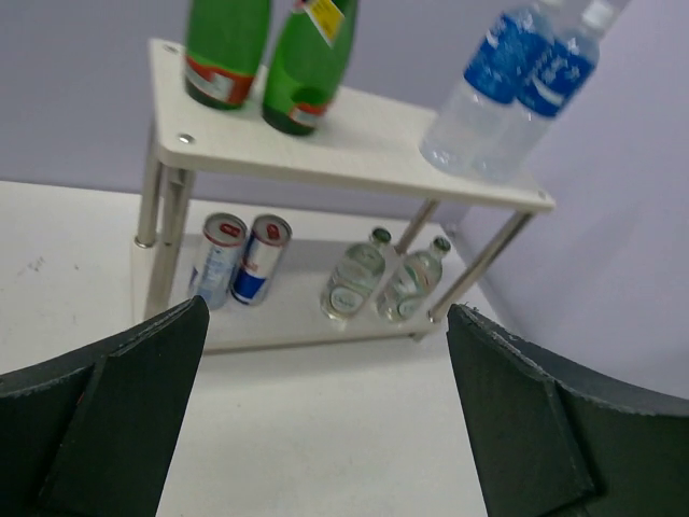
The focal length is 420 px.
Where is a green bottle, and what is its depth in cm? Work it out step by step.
Pixel: (309, 64)
Edge pixels: (273, 54), (343, 72)
Size in pixels = sqrt((343 - 273)^2 + (72 - 54)^2) = 72 px
Actual size: about 6.4 cm
Depth = focal length * actual size / size in pixels = 420 * 6.4 / 72 = 37.3 cm
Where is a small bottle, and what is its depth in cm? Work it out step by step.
Pixel: (357, 274)
Edge pixels: (339, 261), (376, 285)
Size in pixels = sqrt((376 - 339)^2 + (285 - 261)^2) = 44 px
Actual size: about 6.3 cm
Depth = focal length * actual size / size in pixels = 420 * 6.3 / 44 = 60.1 cm
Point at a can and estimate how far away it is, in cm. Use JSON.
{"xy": [271, 232], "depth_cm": 53.3}
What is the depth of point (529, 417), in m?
0.084
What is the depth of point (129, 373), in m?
0.097
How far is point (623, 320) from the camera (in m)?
0.792
